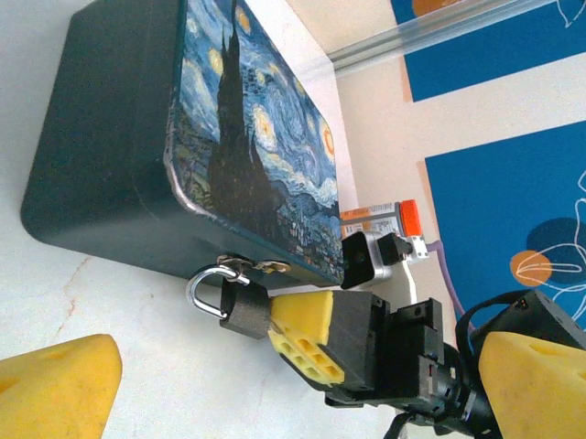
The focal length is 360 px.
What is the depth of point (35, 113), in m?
0.152
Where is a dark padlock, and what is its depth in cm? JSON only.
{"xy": [244, 304], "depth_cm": 19.6}
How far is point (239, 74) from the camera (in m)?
0.163
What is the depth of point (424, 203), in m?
0.681
